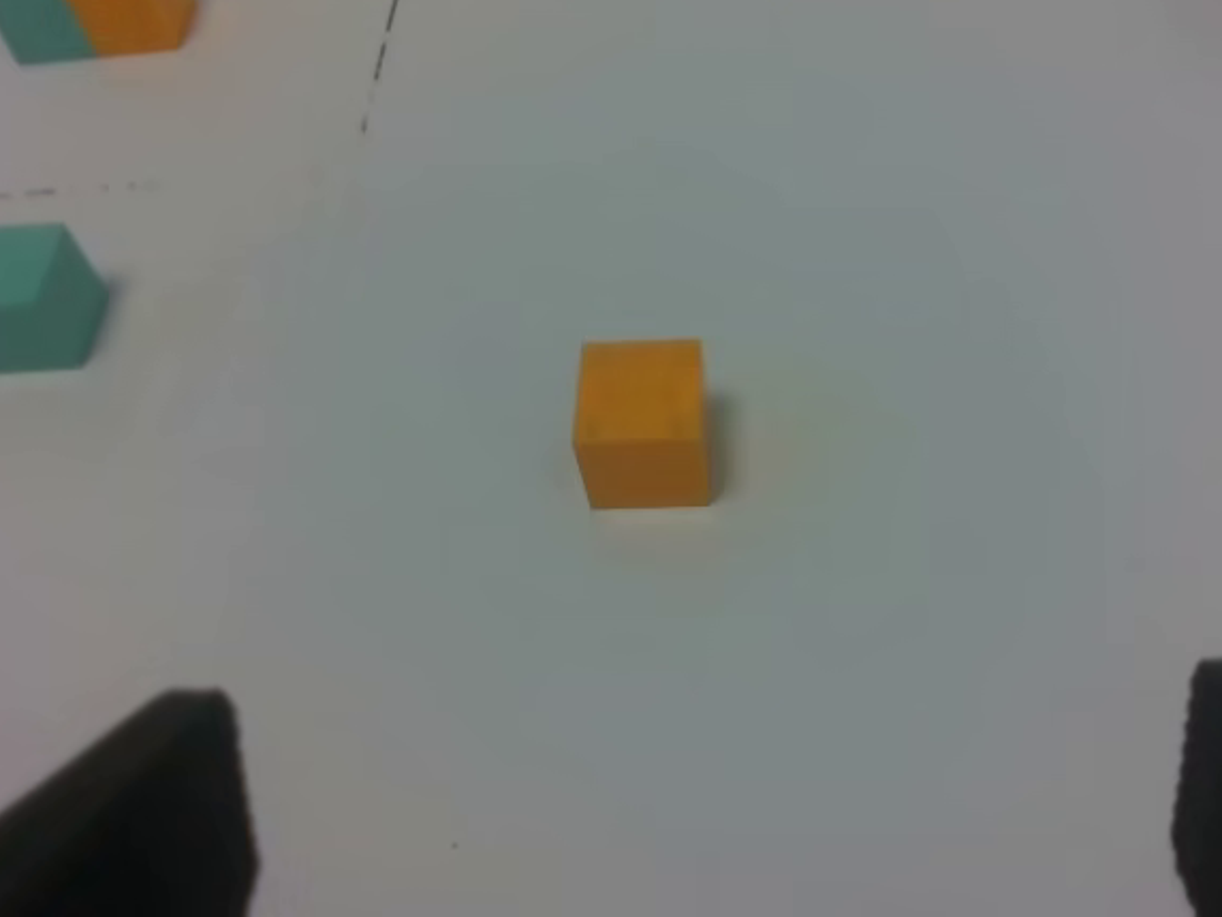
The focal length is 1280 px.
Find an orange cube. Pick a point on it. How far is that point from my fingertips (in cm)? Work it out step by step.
Where the fingertips would meet: at (701, 742), depth ≈ 12.0 cm
Orange cube: at (646, 424), depth ≈ 40.4 cm
Ahead = object depth - fingertip depth = 40.4 - 12.0 = 28.4 cm
Right of the fingertips ≈ -0.6 cm
Down from the fingertips ≈ -2.7 cm
Distance = sqrt(ahead^2 + right^2 + down^2) = sqrt(28.4^2 + (-0.6)^2 + (-2.7)^2) = 28.5 cm
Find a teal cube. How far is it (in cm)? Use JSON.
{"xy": [35, 296], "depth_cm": 46.4}
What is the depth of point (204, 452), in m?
0.467
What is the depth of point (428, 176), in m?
0.553
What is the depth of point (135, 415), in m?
0.481
